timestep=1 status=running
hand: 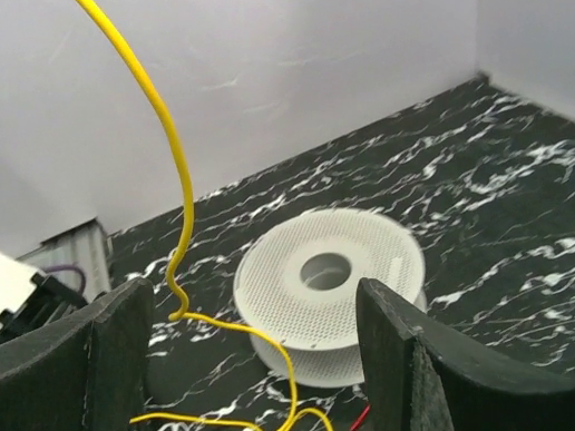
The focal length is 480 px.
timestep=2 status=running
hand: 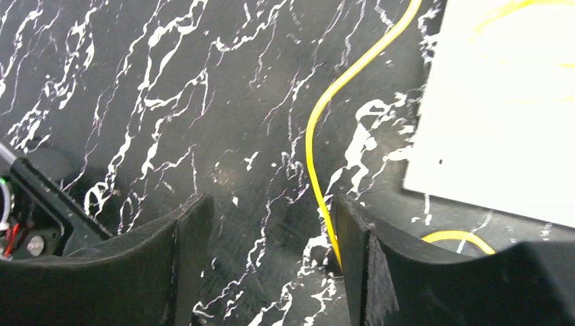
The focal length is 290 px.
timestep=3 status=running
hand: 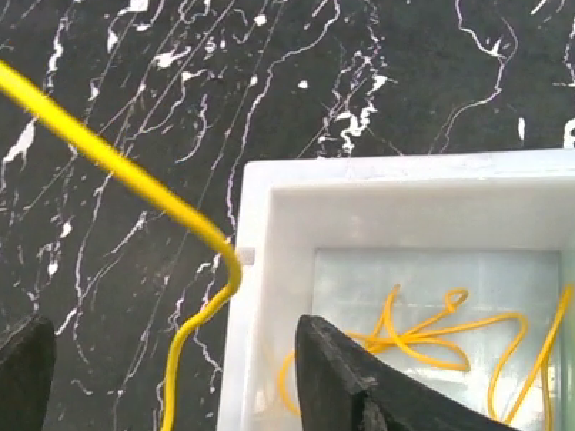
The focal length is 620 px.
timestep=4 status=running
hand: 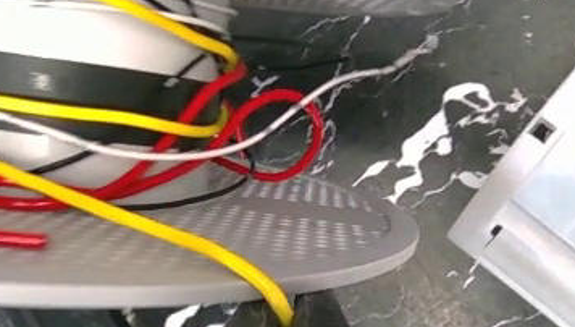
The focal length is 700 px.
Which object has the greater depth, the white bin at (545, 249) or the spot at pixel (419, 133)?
the spot at pixel (419, 133)
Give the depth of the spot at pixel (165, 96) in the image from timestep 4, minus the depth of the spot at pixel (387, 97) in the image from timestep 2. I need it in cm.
-3.7 cm
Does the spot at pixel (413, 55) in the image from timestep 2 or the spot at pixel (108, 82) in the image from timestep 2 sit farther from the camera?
the spot at pixel (108, 82) in the image from timestep 2
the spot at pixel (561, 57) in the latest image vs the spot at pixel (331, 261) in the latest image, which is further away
the spot at pixel (561, 57) in the latest image
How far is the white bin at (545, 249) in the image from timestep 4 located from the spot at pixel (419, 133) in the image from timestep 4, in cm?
8.1 cm
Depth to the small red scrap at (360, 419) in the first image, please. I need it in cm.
43.9 cm
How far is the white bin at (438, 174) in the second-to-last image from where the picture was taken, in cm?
20.4 cm
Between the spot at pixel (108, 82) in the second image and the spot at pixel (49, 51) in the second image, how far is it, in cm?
10.6 cm
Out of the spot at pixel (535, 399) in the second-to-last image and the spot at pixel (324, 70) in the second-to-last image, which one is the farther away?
the spot at pixel (324, 70) in the second-to-last image
